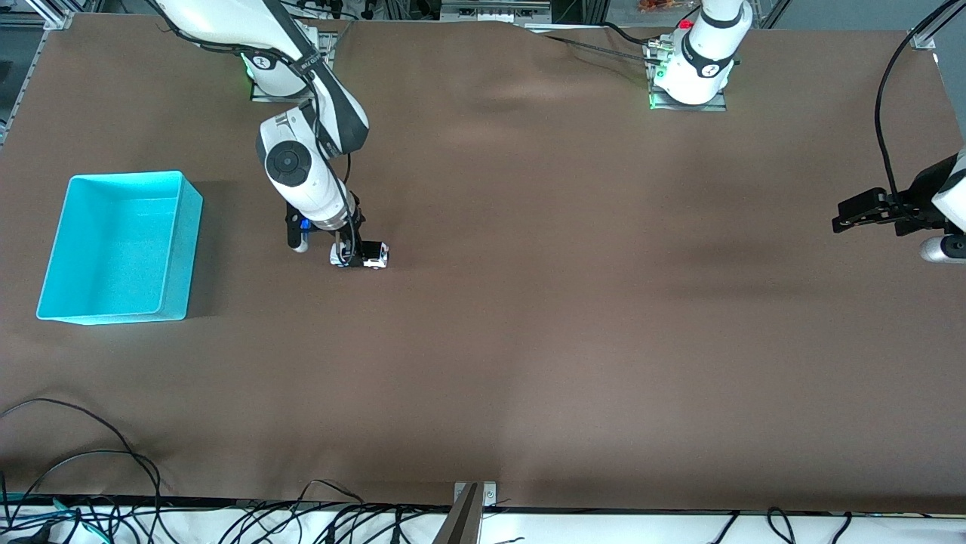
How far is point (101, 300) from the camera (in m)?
1.08
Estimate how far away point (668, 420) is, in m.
1.00
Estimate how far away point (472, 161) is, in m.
1.19
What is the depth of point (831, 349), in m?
1.05
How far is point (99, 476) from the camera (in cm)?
97.1
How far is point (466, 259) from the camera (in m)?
1.11
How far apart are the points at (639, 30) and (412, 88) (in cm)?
62.3
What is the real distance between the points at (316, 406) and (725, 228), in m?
0.99
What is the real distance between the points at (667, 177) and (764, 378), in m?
0.49
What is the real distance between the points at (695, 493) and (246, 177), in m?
1.21
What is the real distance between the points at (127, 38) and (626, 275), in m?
1.43
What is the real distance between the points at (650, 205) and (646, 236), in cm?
8.1
